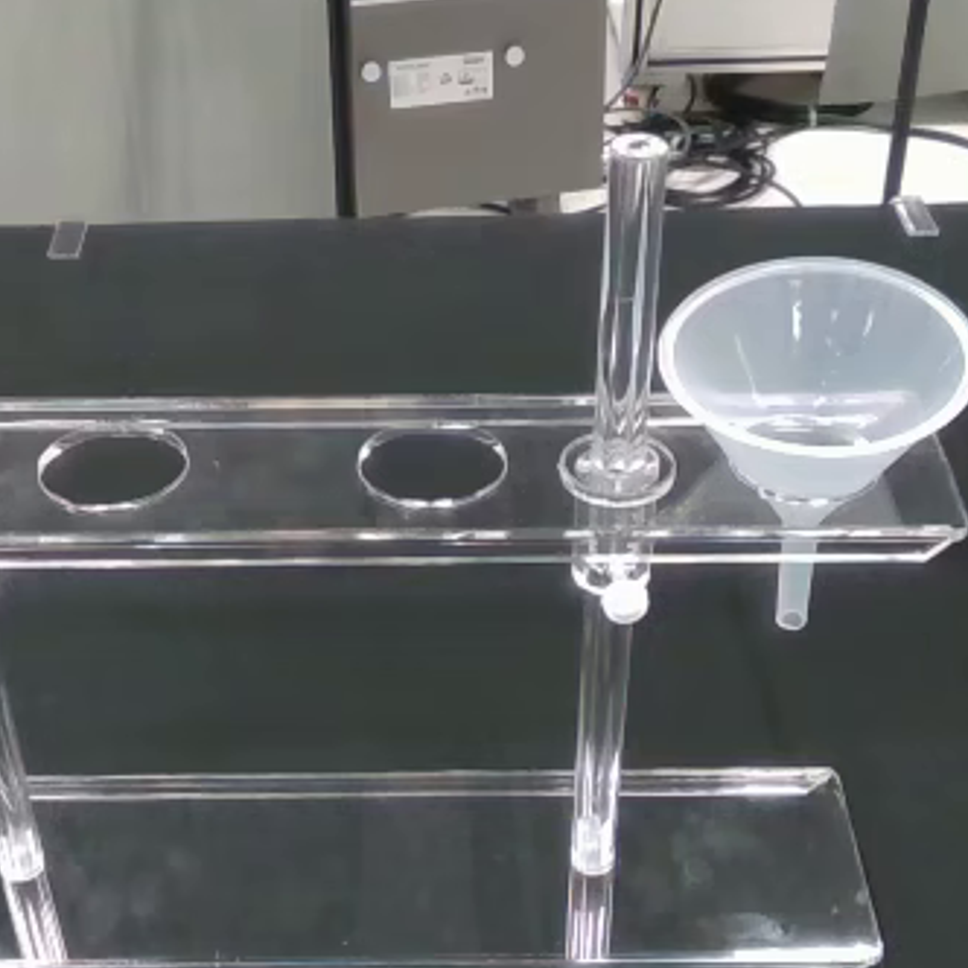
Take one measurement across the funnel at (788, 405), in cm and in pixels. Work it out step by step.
Physical size: about 7.7 cm
Endpoints: (672, 318), (882, 475)
Size in pixels = sqrt((882 - 672)^2 + (475 - 318)^2) = 262 px
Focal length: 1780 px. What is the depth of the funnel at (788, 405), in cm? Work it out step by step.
Depth = focal length * physical size / size in pixels = 1780 * 7.7 / 262 = 52.3 cm
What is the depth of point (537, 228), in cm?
104.3
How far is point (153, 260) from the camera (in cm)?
101.2
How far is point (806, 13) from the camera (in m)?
2.322
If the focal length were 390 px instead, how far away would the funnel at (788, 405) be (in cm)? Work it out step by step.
Depth = focal length * physical size / size in pixels = 390 * 7.7 / 262 = 11.5 cm
